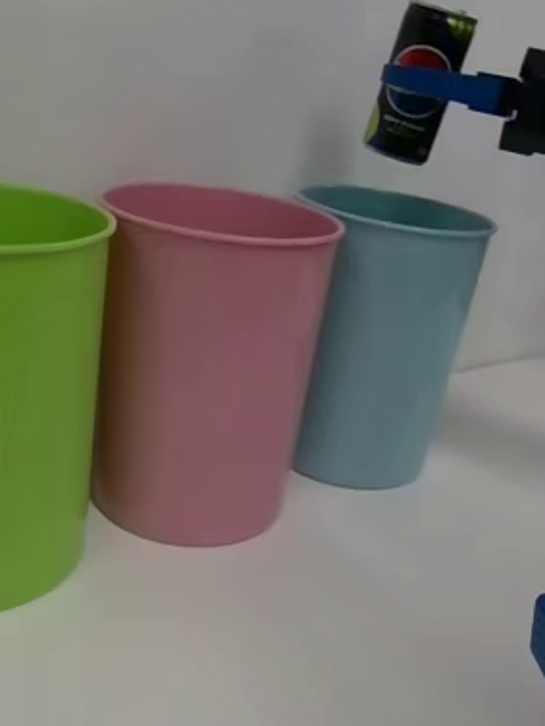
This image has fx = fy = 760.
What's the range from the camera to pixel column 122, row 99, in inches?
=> ~21.6 inches
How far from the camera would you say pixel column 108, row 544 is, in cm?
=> ~49.4 centimeters
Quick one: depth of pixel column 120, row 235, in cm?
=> ~44.5 centimeters
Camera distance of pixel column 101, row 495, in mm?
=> ~521 millimeters
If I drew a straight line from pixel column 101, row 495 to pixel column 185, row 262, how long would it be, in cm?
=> ~18.7 centimeters
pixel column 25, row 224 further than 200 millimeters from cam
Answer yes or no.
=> yes
